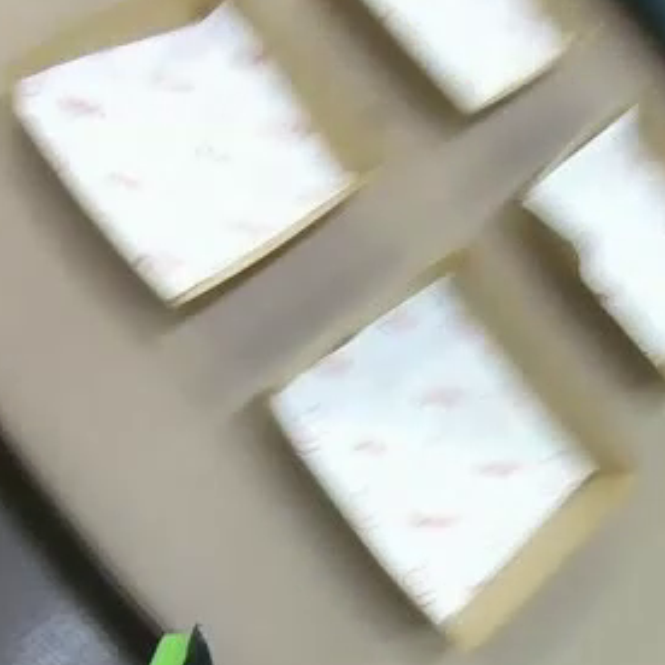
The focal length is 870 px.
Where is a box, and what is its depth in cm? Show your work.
Location: (471, 492)
Edges: (362, 328), (550, 569)
Apparent span = √((550 − 362)² + (569 − 328)²) = 306 px
Real span ≈ 14.7 cm
Depth = focal length × real span ÷ apparent span = 870 × 14.7 ÷ 306 = 41.8 cm
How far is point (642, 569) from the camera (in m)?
0.45
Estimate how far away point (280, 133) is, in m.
0.43
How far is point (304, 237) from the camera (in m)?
0.42
